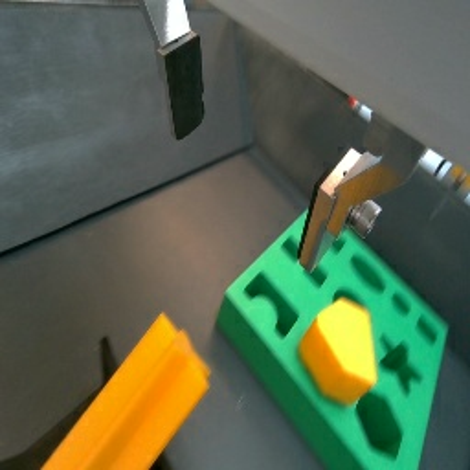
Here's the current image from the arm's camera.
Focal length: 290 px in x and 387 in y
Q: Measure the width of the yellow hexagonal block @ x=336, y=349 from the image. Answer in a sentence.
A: A grasp on the yellow hexagonal block @ x=336, y=349 requires a jaw opening of about 7.0 cm.
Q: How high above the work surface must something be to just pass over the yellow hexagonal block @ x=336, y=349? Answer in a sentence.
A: The top of the yellow hexagonal block @ x=336, y=349 is 10.0 cm above the work surface.
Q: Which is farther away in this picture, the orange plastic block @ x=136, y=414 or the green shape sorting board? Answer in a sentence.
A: In terms of distance to the camera, between the orange plastic block @ x=136, y=414 and the green shape sorting board the larger belongs to the green shape sorting board.
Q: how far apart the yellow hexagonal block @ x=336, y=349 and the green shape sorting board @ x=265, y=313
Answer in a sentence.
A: The segment joining the yellow hexagonal block @ x=336, y=349 and the green shape sorting board @ x=265, y=313 has a length of 8.7 cm.
